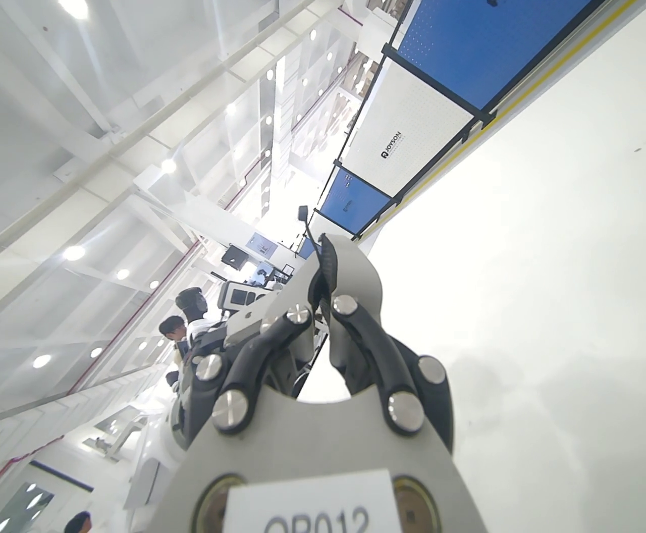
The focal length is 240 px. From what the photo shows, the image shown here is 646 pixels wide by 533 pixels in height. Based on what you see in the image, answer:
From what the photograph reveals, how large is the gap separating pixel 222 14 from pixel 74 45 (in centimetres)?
238.6

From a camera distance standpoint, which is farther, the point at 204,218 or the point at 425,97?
the point at 204,218

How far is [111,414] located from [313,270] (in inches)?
278.91

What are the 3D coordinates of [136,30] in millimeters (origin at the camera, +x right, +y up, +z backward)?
(-2631, 3049, -3063)

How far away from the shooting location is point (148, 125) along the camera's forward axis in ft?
11.472

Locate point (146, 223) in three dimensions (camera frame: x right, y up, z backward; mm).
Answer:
(-3377, 557, -4205)

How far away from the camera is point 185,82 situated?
12.976 ft

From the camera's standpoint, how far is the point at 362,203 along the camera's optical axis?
348.2cm

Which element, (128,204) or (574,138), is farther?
(128,204)

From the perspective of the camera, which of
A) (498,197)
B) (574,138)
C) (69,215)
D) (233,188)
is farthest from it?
(233,188)

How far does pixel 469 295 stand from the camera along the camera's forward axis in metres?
0.248

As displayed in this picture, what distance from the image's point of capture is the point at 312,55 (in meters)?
5.686

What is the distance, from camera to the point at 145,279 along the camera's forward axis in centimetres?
484.2

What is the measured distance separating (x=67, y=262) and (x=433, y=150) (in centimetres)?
524.4

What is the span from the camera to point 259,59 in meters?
4.376

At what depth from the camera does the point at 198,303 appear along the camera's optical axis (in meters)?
1.734

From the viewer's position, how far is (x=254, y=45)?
442.6cm

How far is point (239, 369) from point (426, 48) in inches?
99.57

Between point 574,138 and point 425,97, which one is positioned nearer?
point 574,138

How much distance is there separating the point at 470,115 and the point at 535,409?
2.552 meters

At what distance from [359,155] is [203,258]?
15.054ft

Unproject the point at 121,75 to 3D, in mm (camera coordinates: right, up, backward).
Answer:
(-2939, 2534, -3196)

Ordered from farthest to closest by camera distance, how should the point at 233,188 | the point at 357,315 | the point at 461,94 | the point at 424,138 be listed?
1. the point at 233,188
2. the point at 424,138
3. the point at 461,94
4. the point at 357,315
